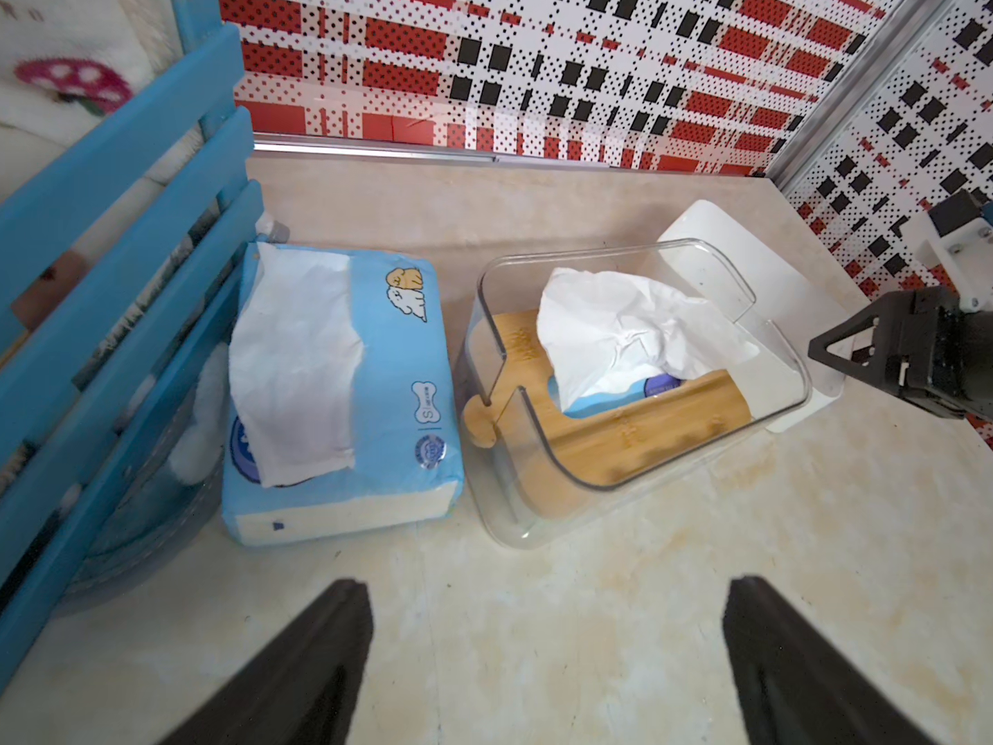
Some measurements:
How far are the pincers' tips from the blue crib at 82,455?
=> 19.5 centimeters
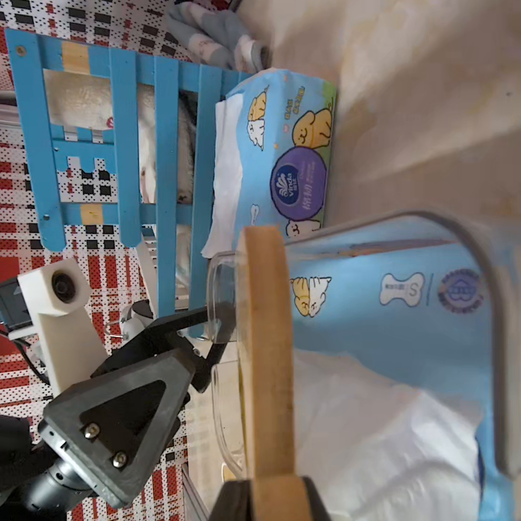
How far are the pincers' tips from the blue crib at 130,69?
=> 34.2 centimeters
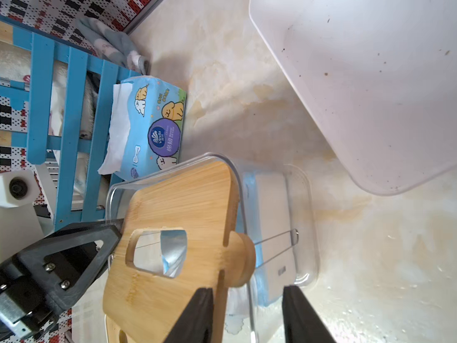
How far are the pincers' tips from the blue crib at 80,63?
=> 38.8 centimeters
